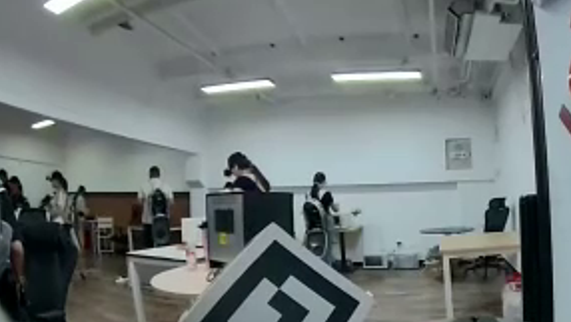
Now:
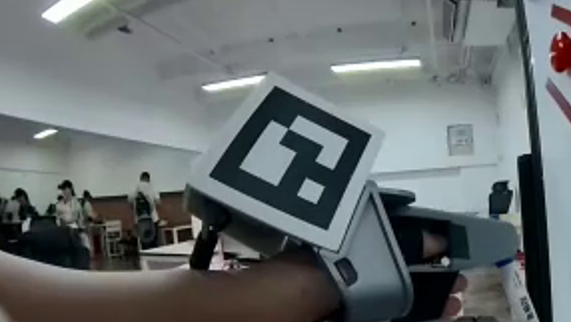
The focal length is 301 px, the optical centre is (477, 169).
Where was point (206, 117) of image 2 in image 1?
[204, 118]
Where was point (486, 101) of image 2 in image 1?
[485, 115]
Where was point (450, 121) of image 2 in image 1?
[448, 134]
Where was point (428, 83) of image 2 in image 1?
[428, 95]
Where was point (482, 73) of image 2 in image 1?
[482, 87]
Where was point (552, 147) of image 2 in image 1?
[567, 199]
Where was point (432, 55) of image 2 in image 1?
[433, 67]
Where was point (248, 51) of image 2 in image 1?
[249, 54]
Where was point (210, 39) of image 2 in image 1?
[211, 40]
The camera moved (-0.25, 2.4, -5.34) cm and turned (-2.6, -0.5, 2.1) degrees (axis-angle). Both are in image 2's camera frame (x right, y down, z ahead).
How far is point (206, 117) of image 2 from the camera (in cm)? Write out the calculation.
In image 1: (204, 118)
Lens distortion: too large to triangulate
Depth by eye ~ 428.7 cm
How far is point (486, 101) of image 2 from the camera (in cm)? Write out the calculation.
In image 1: (485, 115)
Lens distortion: small
With the camera's turn undone = (485, 115) rotated by (2.6, 0.5, -2.1) degrees = (485, 100)
Parallax in x = 485 - 486 = -1 px, too small to triangulate
Depth by eye ~ 477.3 cm
